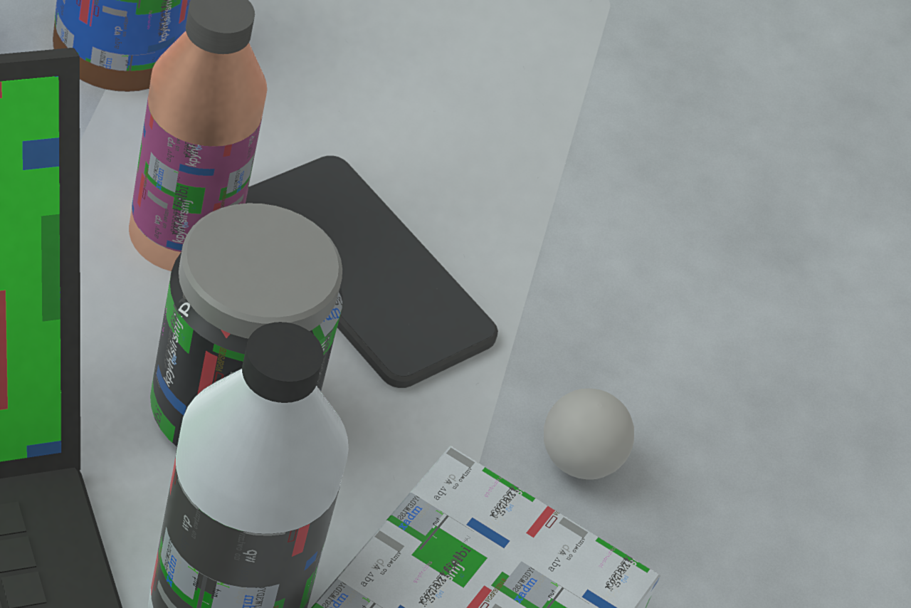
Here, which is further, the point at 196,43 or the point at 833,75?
the point at 833,75

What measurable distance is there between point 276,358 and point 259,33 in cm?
42.2

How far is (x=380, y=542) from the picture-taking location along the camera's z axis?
42.67 inches

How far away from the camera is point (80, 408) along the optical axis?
1106mm

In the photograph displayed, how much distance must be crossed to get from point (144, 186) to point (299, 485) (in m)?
0.261

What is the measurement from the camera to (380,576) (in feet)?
3.517

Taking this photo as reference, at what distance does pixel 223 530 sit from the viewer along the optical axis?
99.9 centimetres

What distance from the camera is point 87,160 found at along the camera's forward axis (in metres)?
1.262

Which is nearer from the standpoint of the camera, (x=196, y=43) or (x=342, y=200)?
(x=196, y=43)

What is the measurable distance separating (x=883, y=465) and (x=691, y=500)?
0.107 metres

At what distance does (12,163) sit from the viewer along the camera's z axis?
1036mm

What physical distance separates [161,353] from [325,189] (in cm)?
17.7

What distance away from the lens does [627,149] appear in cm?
134.7

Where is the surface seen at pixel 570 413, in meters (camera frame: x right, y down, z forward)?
(0.053, 0.051, 1.164)

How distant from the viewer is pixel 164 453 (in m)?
1.150

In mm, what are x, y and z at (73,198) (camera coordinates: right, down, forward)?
(-161, -44, 1056)
